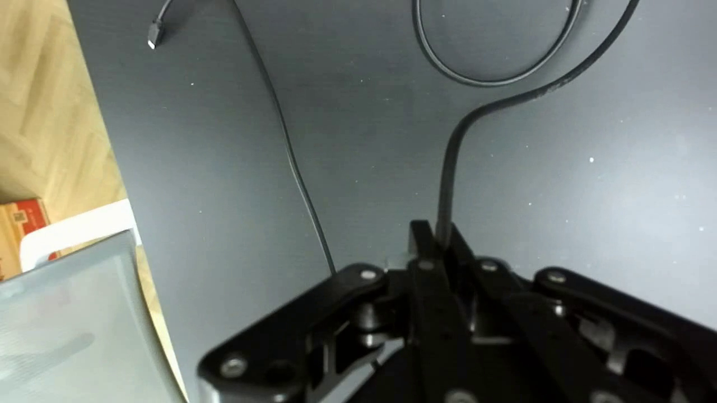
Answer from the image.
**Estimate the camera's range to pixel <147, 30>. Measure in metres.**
Somewhere near 0.431 metres.

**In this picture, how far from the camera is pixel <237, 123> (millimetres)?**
Around 426 millimetres.

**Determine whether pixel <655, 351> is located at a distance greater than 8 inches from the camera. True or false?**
false

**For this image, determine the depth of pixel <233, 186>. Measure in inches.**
About 17.5 inches from the camera.

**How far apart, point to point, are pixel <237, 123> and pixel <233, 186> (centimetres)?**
roughly 6.7 centimetres

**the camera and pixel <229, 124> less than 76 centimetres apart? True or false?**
true

